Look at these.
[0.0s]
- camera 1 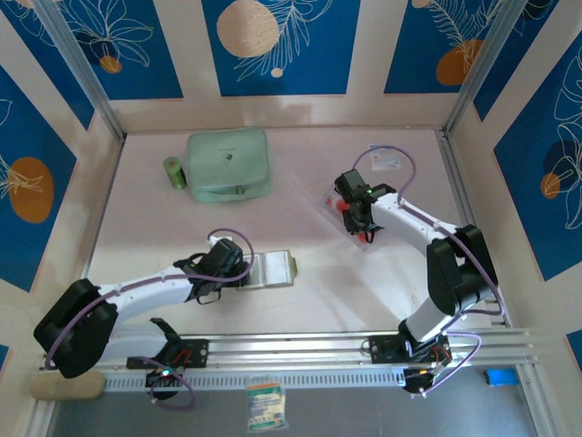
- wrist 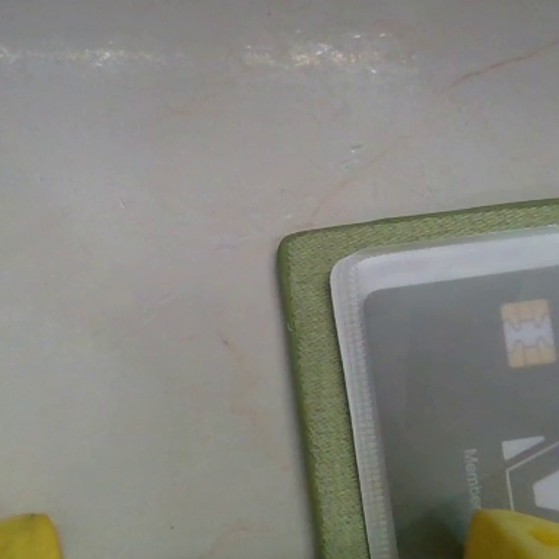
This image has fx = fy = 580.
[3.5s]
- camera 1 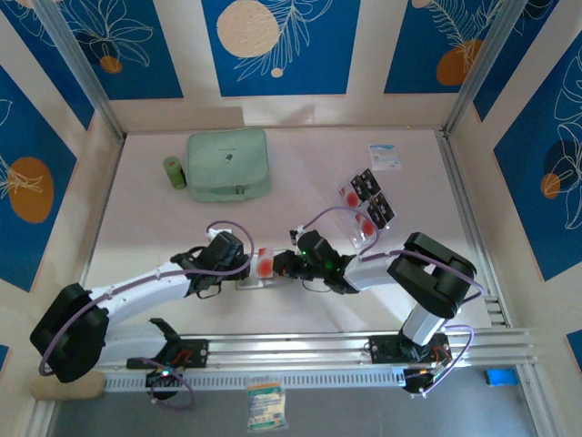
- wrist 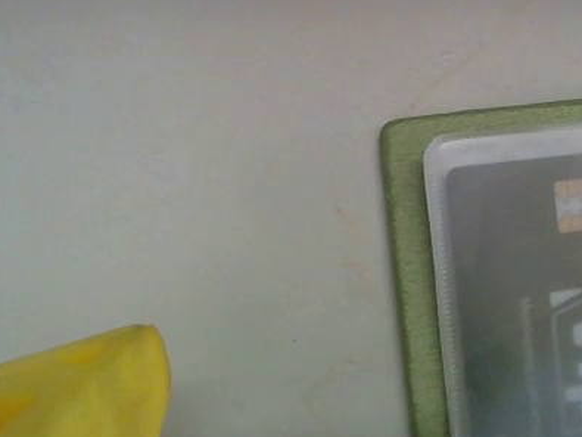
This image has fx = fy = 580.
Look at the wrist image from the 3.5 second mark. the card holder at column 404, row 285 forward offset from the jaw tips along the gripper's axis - 3 centimetres
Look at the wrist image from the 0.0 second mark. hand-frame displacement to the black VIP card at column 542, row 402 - 5 centimetres right, then 2 centimetres up, then 2 centimetres forward
